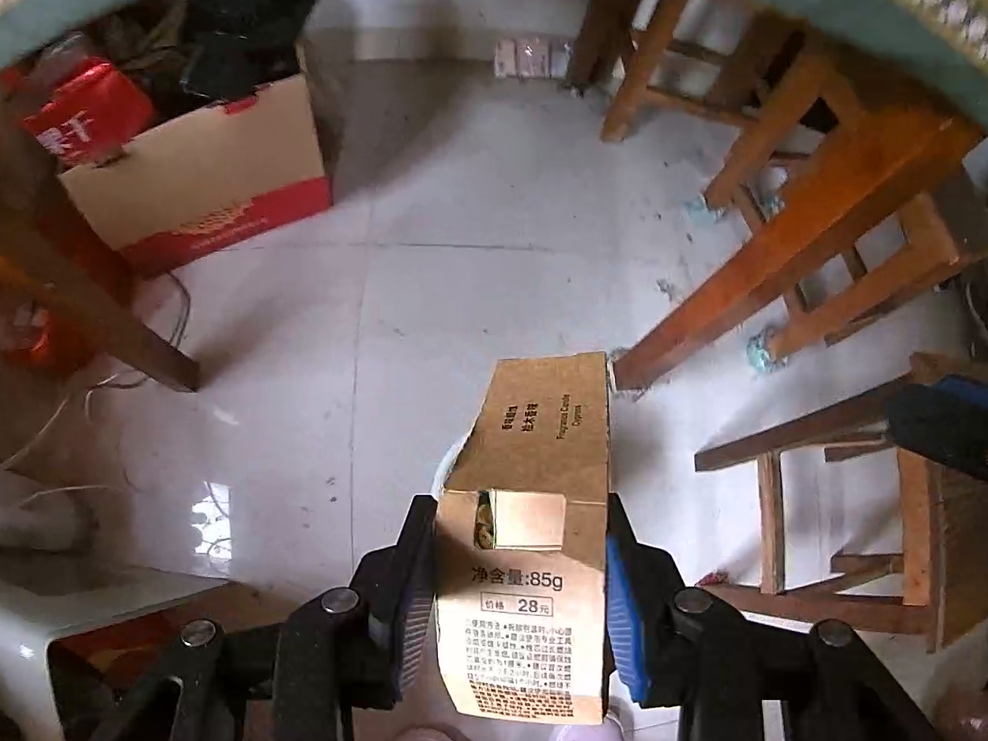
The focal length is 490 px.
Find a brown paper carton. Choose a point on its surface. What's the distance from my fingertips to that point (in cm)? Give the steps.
Where the fingertips would meet: at (515, 514), depth: about 13.1 cm
Brown paper carton: at (525, 557), depth: about 9.5 cm
Ahead = object depth - fingertip depth = 9.5 - 13.1 = -3.6 cm
Right of the fingertips: about 0.2 cm
Down from the fingertips: about 0.0 cm
Straight-line distance = sqrt(ahead^2 + right^2 + down^2) = sqrt((-3.6)^2 + 0.2^2 + 0.0^2) = 3.6 cm
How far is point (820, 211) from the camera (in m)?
0.28
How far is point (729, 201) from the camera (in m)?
0.77
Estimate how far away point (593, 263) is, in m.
0.77
